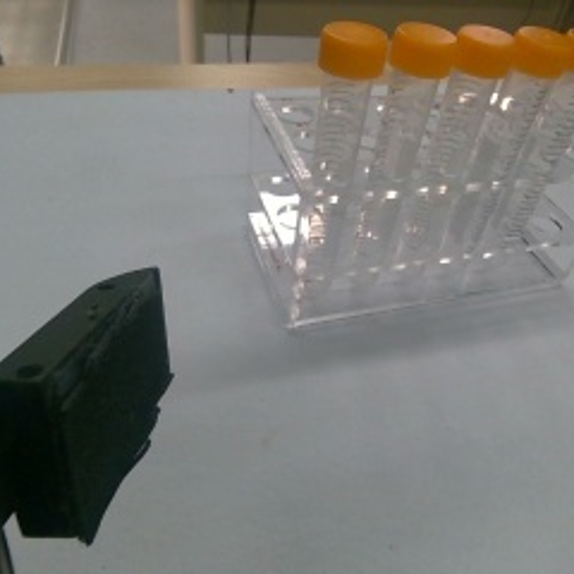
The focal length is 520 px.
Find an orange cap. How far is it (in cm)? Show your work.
Position in the image: (355, 41)
Edges: (321, 50), (386, 50)
Span in the image = 386 − 321 = 65 px
Actual span ≈ 2.0 cm
Depth = focal length × actual span / span in the image = 520 × 2.0 / 65 = 16.0 cm
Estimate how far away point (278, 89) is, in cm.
41.6
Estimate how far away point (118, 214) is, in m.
0.273
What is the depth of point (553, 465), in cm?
19.6
